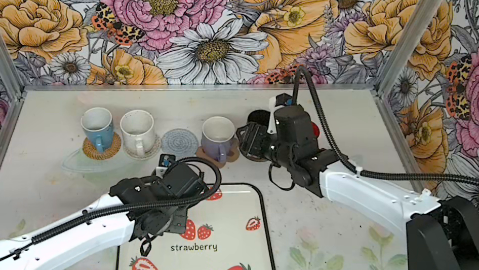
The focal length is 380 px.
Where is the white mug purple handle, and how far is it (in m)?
(217, 132), 1.085 m
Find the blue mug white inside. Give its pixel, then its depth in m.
(96, 123), 1.059 m
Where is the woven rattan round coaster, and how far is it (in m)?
(109, 153), 1.077 m
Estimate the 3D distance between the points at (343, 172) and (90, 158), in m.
0.681
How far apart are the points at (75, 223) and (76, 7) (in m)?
0.740
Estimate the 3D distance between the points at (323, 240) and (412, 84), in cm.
56.0
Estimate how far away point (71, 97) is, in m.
1.231
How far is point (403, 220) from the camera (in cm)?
50.6
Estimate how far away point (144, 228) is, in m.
0.565
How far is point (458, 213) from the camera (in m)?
0.477
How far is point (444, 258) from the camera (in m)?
0.460
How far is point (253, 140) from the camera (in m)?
0.814
